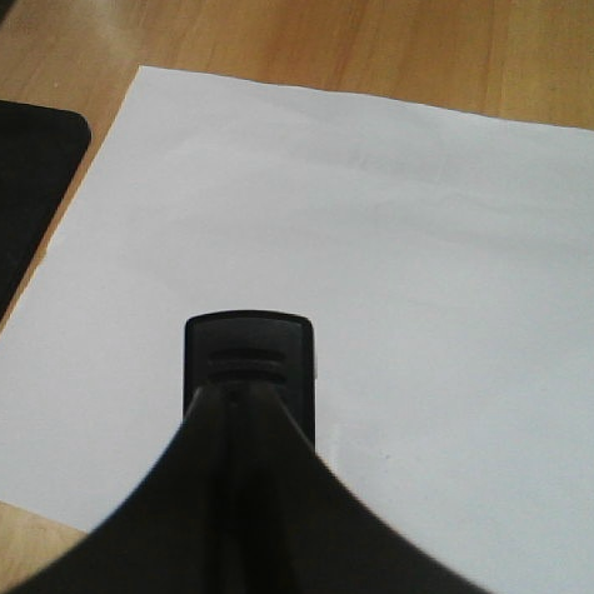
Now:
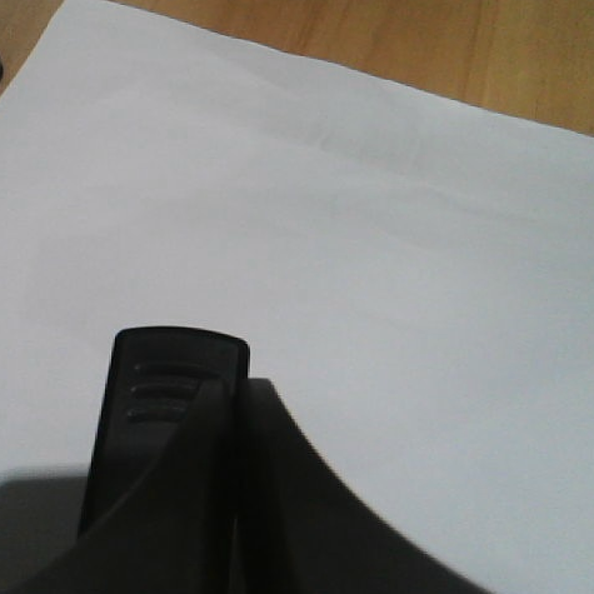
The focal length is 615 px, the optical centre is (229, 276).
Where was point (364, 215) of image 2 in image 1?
[402, 220]
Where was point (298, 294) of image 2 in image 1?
[351, 291]
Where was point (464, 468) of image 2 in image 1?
[507, 422]
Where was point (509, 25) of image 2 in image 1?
[519, 44]
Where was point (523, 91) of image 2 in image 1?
[536, 100]
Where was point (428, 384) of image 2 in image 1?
[470, 356]
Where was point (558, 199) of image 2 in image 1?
[574, 189]
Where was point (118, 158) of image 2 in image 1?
[191, 195]
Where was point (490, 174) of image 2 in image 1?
[511, 174]
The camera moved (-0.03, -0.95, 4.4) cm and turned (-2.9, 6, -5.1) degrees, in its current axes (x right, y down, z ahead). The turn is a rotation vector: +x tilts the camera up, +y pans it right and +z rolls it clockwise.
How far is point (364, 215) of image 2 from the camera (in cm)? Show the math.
In image 1: (402, 220)
Lens distortion: small
Corrected for the turn = (402, 220) rotated by (2.9, -6, 5.1) degrees = (341, 203)
Shift in x = 341 - 364 = -23 px
Pixels from centre = 341 - 229 = 112 px
Depth = (focal length * move right - pixels from centre * move ahead) / shift = (615 * (-0.03) - 112 * 4.4) / (-23) = (-18.45 - 492.8) / (-23) = -511.25 / (-23) = 22.2 cm
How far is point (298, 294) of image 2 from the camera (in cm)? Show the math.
In image 1: (351, 291)
Lens distortion: small
Corrected for the turn = (351, 291) rotated by (2.9, -6, 5.1) degrees = (285, 268)
Shift in y = 268 - 294 = -26 px
Pixels from centre = 268 - 276 = -8 px
Depth = (focal length * move down - pixels from centre * move ahead) / shift = (615 * (-0.95) - (-8) * 4.4) / (-26) = (-584.25 - (-35.2)) / (-26) = -549.05 / (-26) = 21.1 cm
